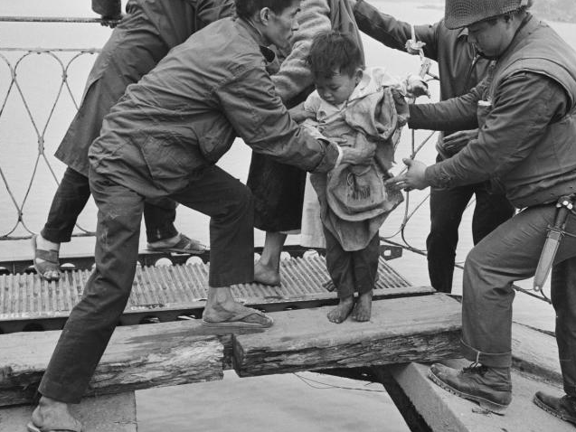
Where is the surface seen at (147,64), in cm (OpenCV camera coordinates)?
(-64, -69, 376)

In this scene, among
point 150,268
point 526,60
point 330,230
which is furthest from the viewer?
point 150,268

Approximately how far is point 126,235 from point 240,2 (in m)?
0.94

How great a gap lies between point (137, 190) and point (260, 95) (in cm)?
54

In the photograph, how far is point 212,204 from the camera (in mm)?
3237

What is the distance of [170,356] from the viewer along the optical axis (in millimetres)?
3210

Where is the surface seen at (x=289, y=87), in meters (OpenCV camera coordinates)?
(0.01, -0.57, 3.59)

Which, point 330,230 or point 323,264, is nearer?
point 330,230

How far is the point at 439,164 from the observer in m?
3.11

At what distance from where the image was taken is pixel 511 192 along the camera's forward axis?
3056 millimetres

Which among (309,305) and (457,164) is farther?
(309,305)

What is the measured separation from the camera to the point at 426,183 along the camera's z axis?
3172 mm

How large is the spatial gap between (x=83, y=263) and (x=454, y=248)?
198 centimetres

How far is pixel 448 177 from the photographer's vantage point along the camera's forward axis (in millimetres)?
3071

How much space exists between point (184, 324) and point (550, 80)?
70.5 inches

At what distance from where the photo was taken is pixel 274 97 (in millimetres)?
2928

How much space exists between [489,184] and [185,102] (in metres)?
1.55

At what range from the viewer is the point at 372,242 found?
11.2 ft

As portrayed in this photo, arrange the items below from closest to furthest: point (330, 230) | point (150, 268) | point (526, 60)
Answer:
1. point (526, 60)
2. point (330, 230)
3. point (150, 268)

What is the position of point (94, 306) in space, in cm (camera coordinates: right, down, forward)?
(-65, 30, 279)

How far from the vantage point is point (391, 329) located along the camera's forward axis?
11.4ft

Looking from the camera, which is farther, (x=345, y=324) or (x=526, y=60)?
(x=345, y=324)

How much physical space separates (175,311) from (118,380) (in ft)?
2.24
